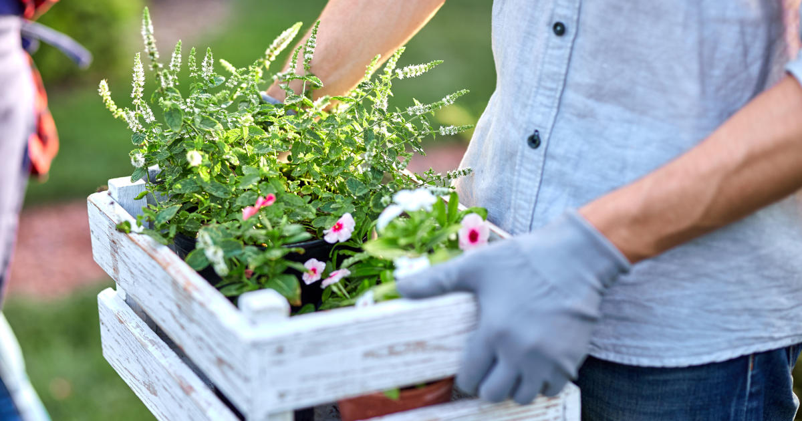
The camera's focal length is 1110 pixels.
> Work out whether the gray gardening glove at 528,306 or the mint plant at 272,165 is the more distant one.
the mint plant
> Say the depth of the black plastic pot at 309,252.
1107 millimeters
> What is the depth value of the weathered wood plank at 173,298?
978 millimeters
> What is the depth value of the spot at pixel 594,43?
1018 millimeters
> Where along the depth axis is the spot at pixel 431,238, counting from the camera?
1003 millimeters
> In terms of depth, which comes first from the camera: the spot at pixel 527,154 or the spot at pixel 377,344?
the spot at pixel 377,344
